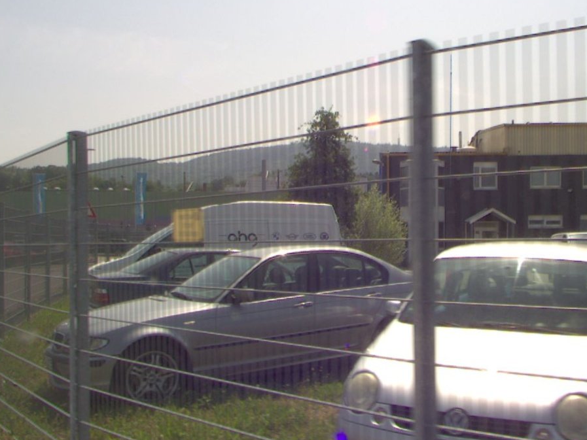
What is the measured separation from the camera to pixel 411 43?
2.02 meters

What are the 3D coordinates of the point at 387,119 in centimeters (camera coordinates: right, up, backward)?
(33, 33, -223)

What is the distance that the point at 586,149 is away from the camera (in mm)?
37694

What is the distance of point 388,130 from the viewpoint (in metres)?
2.22

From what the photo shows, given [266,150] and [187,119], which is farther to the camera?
[187,119]

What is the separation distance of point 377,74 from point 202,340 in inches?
167

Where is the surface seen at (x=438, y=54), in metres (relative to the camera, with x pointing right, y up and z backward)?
(0.48, 0.52, -2.09)

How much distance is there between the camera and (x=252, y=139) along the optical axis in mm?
2728

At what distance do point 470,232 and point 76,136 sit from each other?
8.68 feet

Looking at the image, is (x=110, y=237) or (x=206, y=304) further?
(x=206, y=304)

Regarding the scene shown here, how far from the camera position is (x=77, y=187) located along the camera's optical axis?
3892mm

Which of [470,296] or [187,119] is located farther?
[187,119]

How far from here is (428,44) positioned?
6.75ft

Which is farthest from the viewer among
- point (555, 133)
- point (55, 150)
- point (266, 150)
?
point (555, 133)

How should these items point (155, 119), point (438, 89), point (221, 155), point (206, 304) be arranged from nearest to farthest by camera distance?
point (438, 89) < point (221, 155) < point (155, 119) < point (206, 304)

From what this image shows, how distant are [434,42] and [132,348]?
14.6ft

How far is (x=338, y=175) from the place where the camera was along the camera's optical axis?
41.1 m

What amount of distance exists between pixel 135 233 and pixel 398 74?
1.75 m

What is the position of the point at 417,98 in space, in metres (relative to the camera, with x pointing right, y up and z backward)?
(0.41, 0.38, -2.10)

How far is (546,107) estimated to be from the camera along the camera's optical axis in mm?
1878

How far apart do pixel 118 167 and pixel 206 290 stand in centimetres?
95

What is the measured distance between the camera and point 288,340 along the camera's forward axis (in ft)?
21.2

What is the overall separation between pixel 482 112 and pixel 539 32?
282 millimetres
